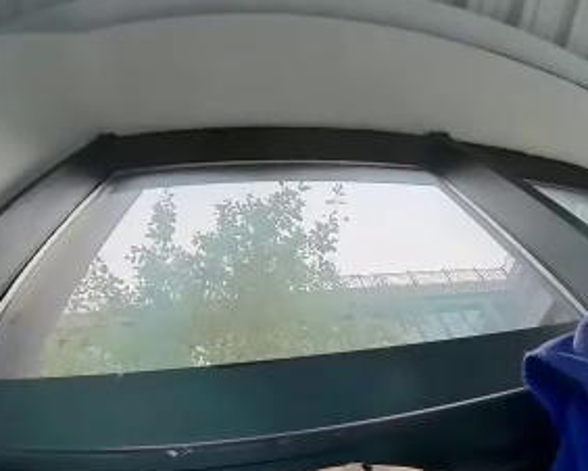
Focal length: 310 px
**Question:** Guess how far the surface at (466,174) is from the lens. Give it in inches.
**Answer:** 28.5

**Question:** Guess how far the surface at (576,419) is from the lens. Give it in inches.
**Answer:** 4.2

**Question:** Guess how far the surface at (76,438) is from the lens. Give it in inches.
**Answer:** 5.7

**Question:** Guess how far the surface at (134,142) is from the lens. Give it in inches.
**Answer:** 33.8

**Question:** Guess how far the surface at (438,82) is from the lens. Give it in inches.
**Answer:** 33.4

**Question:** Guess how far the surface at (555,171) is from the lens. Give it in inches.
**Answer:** 37.7

